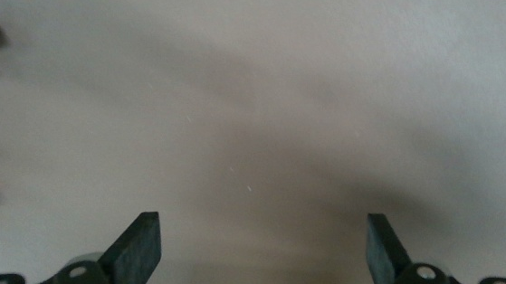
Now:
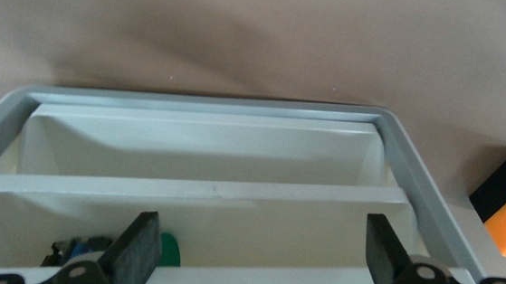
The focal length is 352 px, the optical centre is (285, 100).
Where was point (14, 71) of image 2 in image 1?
out of view
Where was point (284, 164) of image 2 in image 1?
out of view
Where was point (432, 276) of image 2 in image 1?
on the gripper
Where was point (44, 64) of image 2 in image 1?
out of view
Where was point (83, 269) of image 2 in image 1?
on the gripper
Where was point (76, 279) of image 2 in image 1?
on the gripper
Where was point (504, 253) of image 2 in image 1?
out of view
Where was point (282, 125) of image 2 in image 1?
out of view
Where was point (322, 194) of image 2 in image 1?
out of view
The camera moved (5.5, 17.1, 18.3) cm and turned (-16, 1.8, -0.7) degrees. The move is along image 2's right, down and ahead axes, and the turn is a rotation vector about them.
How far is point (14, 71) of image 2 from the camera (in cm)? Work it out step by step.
Same point in image 1: out of view, so can't triangulate
Depth by eye ≈ 25.2 cm
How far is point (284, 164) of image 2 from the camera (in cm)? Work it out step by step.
Same point in image 1: out of view, so can't triangulate
Depth by eye ≈ 28.3 cm
